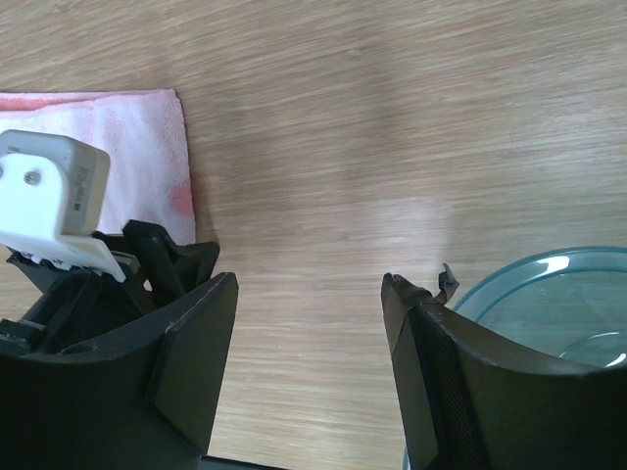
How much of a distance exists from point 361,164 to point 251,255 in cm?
12.0

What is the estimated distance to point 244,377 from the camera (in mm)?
367

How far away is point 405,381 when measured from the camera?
11.8 cm

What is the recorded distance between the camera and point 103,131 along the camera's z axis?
12.07 inches

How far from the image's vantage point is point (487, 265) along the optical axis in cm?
26.1

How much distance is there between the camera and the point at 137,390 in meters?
0.07

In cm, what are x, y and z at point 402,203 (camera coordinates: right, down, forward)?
(6.1, -2.2, 26.6)

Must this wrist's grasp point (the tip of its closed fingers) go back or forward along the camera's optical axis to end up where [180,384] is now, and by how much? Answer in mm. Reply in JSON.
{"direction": "back", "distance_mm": 59}

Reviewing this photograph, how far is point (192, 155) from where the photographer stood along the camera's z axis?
0.31 meters

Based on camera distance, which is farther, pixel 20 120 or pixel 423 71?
pixel 20 120

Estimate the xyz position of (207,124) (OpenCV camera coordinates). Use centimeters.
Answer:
(-8.3, -8.5, 29.5)

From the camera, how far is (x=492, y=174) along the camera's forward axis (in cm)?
24.2

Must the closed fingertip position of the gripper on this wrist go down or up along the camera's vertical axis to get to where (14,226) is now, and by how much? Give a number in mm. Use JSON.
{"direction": "up", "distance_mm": 22}

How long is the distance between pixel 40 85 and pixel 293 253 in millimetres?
269

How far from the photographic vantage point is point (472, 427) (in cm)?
6.8

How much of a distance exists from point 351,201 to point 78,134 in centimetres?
23.3

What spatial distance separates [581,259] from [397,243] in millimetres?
122

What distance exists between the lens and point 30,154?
165mm

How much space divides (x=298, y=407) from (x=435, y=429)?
11.67 inches

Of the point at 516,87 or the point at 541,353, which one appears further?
the point at 516,87

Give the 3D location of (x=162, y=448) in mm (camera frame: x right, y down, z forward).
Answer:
(-33, 46, 82)

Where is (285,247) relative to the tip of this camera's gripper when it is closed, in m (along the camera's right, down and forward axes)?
(-0.021, -0.008, 0.157)

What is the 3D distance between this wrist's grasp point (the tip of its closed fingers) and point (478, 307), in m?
0.10

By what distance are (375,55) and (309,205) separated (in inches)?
4.40

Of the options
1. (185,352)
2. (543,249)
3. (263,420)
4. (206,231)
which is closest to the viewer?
(185,352)

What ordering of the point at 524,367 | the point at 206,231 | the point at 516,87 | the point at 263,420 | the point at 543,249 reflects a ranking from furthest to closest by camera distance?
the point at 263,420 → the point at 206,231 → the point at 543,249 → the point at 516,87 → the point at 524,367

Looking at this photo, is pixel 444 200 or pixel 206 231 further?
pixel 206 231
